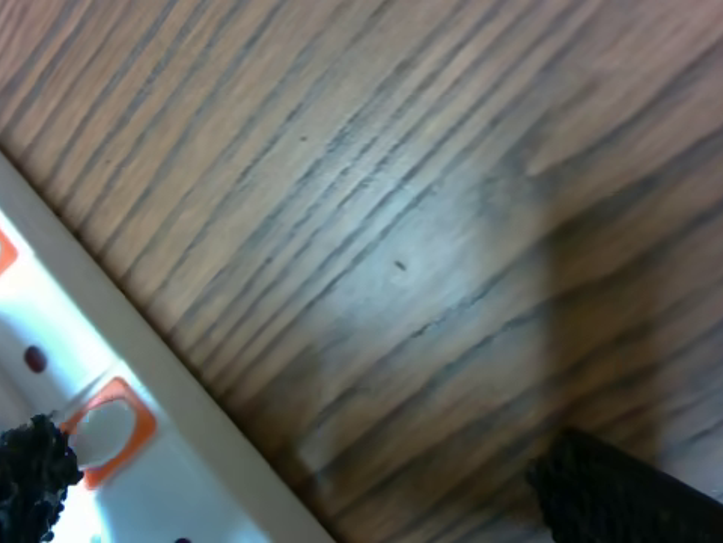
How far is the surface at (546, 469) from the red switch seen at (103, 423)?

9.4cm

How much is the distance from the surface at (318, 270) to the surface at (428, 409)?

I get 3.9cm.

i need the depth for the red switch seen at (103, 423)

I'd estimate 10.3cm.

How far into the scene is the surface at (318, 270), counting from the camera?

About 11.2cm.

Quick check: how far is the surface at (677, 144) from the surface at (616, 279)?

It comes to 2.7cm.

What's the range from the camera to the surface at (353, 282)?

11.1cm.

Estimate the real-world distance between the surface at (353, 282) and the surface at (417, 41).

Looks like 5.3cm.

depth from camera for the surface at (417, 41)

The camera is 10.4cm from the surface at (417, 41).

